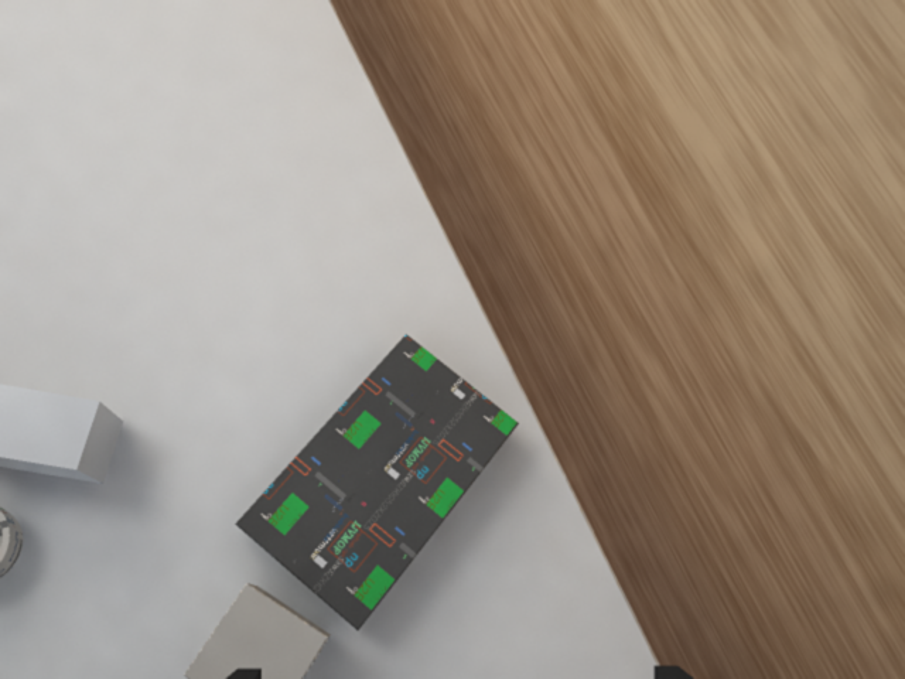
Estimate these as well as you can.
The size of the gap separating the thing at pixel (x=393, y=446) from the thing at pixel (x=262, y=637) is 1.0cm.
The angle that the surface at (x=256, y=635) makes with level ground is 0°.
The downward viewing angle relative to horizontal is 68°.
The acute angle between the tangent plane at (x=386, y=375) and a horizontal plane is 0°.
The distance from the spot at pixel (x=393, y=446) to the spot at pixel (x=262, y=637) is 10.6cm.
